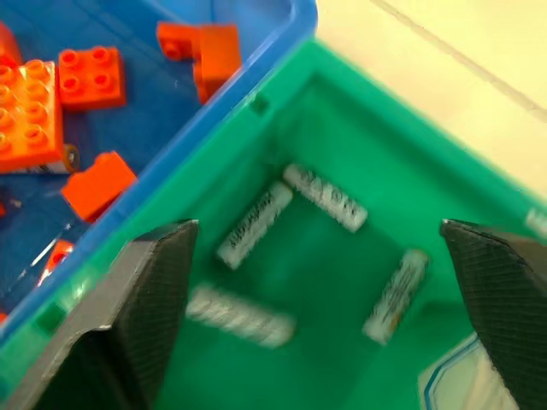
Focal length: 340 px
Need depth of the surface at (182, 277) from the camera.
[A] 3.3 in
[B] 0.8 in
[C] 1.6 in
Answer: A
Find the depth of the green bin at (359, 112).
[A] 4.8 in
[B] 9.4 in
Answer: A
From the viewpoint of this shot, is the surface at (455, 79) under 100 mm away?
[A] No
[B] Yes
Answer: A
